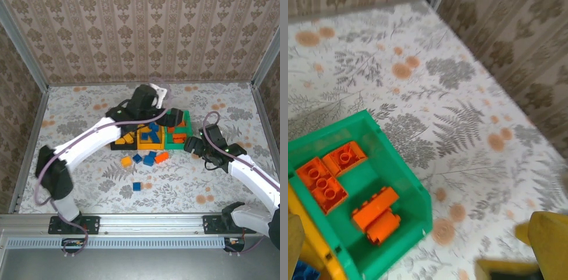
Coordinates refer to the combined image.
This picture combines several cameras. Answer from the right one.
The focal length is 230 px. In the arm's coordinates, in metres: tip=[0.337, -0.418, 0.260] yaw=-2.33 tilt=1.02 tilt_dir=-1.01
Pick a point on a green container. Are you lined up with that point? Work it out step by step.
Green container: at (319, 137)
Going straight down, the gripper lands at: (348, 254)
Gap right in the image ≈ -0.056 m
Gap up in the image ≈ 0.117 m
Image right, in the arm's axes = (cos(yaw), sin(yaw)) = (cos(-2.33), sin(-2.33)) = (-0.688, -0.725)
Image up, in the arm's axes = (-sin(yaw), cos(yaw)) = (0.725, -0.688)
Move = gap right * image right + gap up * image up = -0.056 * (-0.688, -0.725) + 0.117 * (0.725, -0.688) = (0.123, -0.040) m
Goal = tip + move = (0.337, -0.418) + (0.123, -0.040) = (0.460, -0.458) m
Length of the move = sqrt(0.123^2 + (-0.040)^2) = 0.129 m
Lined up (within 0.02 m)? 0.129 >= 0.02, so no
